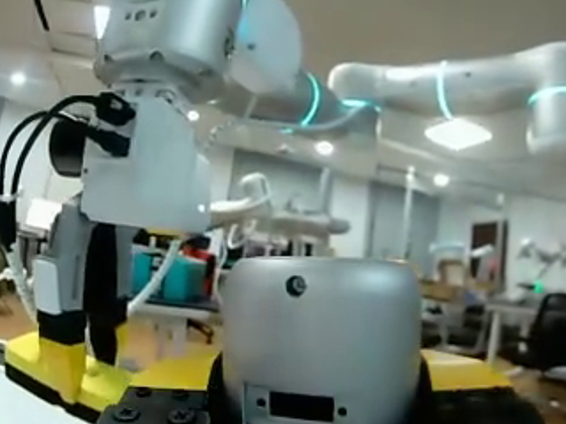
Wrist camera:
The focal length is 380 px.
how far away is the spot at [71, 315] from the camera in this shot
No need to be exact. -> Approximately 0.20 metres.
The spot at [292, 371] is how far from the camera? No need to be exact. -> Approximately 0.07 metres.
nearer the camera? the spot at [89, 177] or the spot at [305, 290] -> The spot at [305, 290].
